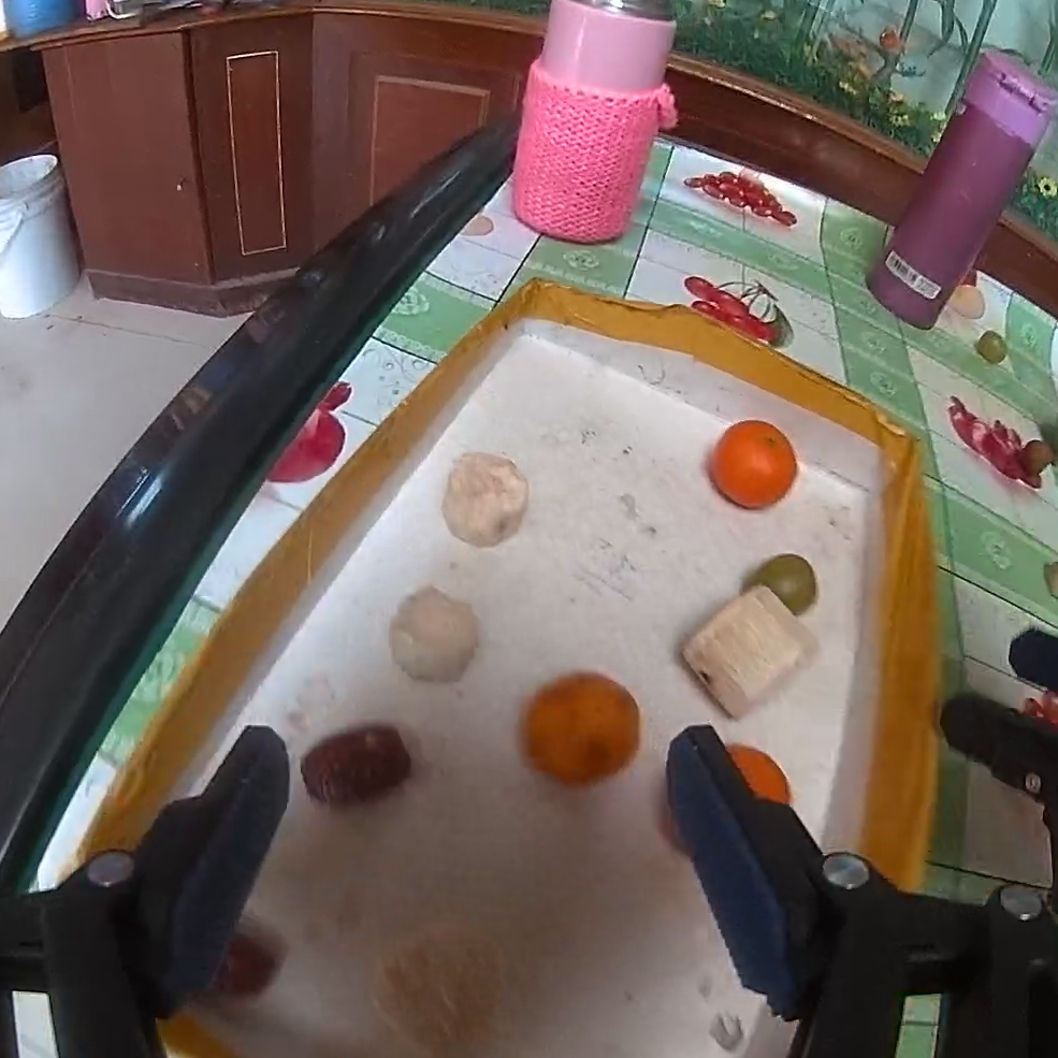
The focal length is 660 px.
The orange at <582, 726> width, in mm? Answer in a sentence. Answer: The physical width of the orange at <582, 726> comes out to 33 mm.
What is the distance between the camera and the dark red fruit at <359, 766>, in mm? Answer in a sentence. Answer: From where the picture was taken, the dark red fruit at <359, 766> is about 163 mm away.
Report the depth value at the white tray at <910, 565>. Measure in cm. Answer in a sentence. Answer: From the lens, the white tray at <910, 565> is about 20.4 cm away.
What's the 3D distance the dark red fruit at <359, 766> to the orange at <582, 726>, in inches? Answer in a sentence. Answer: As the crow flies, the dark red fruit at <359, 766> to the orange at <582, 726> is 2.3 in.
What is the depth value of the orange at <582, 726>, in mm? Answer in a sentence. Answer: From the viewpoint of this photo, the orange at <582, 726> is 167 mm away.
